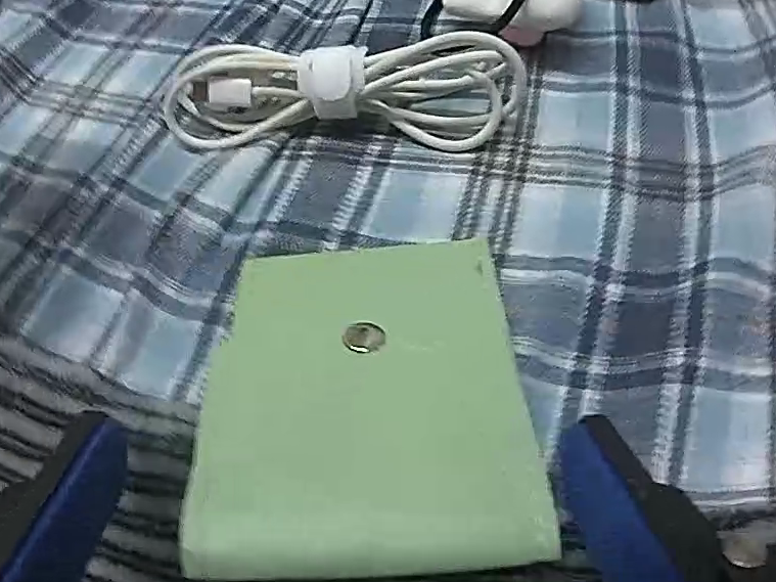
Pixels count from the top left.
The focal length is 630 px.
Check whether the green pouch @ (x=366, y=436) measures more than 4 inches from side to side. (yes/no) no
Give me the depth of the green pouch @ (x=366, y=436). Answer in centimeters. about 12 centimeters
